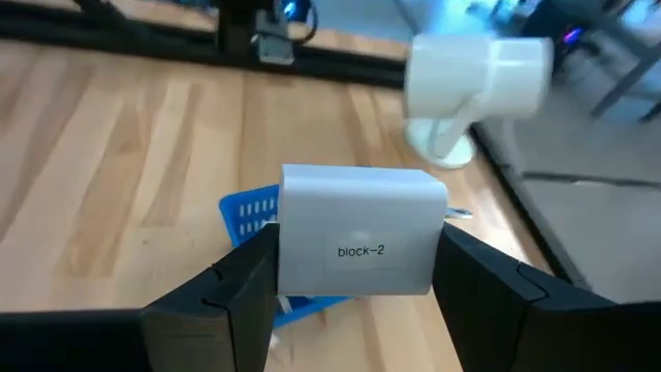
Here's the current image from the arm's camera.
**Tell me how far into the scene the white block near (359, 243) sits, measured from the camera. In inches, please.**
Approximately 3.6 in

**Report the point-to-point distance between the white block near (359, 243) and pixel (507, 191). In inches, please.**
Approximately 17.1 in

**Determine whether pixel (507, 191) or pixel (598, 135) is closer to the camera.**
Pixel (507, 191)

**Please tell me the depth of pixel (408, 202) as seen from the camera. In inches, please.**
Approximately 3.6 in

